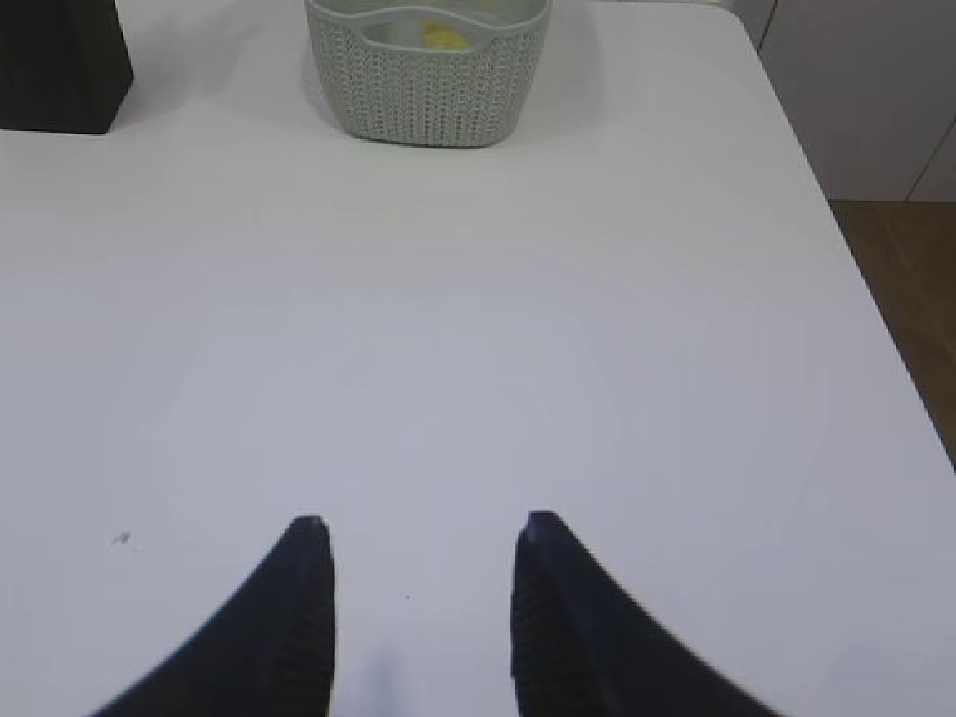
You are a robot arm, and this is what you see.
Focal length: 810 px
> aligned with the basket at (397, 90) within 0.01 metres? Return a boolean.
false
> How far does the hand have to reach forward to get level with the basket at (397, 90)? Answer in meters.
0.432
